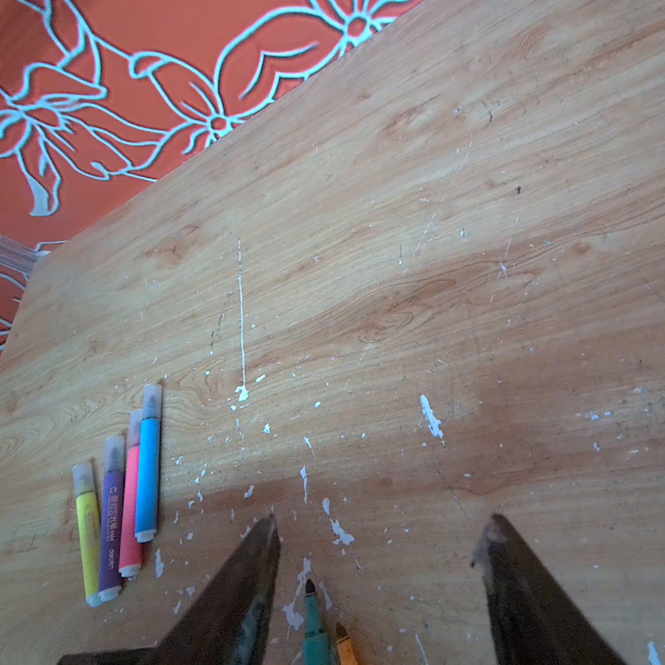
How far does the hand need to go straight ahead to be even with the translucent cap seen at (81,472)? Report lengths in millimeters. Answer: Roughly 215 mm.
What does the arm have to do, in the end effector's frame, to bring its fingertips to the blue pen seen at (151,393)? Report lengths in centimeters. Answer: Measured from the fingertips in the tool frame, the blue pen seen at (151,393) lies 22.6 cm to the left, 14.0 cm down and 24.3 cm forward.
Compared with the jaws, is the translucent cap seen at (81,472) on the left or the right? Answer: I'd say left.
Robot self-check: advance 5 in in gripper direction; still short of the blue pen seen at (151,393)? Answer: Yes.
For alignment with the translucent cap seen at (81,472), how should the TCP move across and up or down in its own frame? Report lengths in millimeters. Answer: Go 301 mm to the left and 211 mm down.
